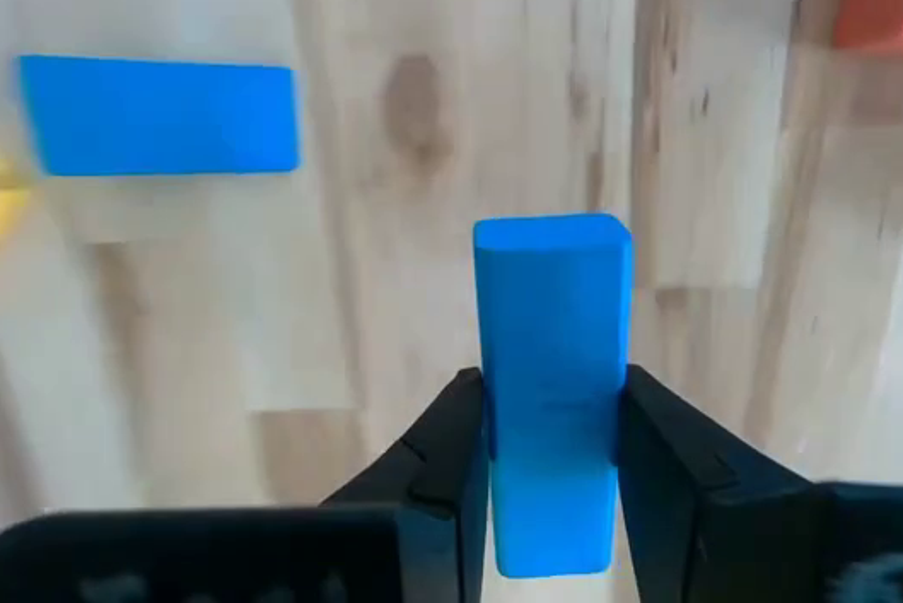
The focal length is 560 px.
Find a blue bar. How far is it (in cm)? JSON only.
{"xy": [552, 260], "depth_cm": 8.4}
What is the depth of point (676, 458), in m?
0.069
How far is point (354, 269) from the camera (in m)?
0.183
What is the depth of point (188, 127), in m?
0.154
